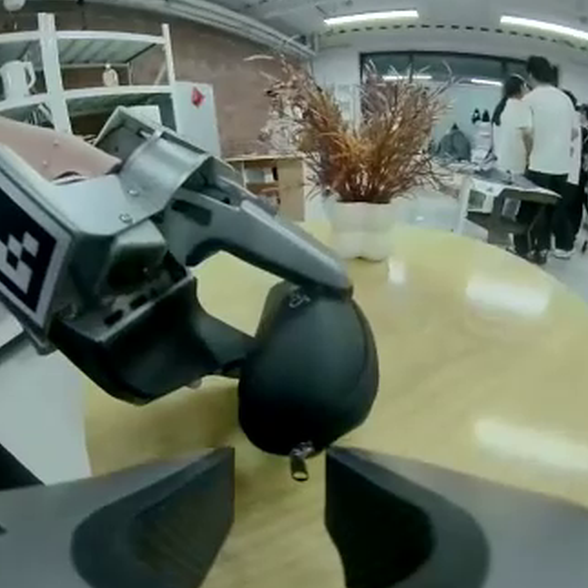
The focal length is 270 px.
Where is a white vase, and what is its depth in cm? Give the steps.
Location: (361, 228)
Edges: (331, 227), (389, 233)
Apparent size = sqrt((389 - 331)^2 + (233 - 227)^2) = 58 px
True size: about 7.7 cm
Depth = focal length * true size / apparent size = 270 * 7.7 / 58 = 35.8 cm
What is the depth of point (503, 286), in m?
0.29
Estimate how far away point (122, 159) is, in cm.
14.6
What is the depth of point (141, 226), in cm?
10.2
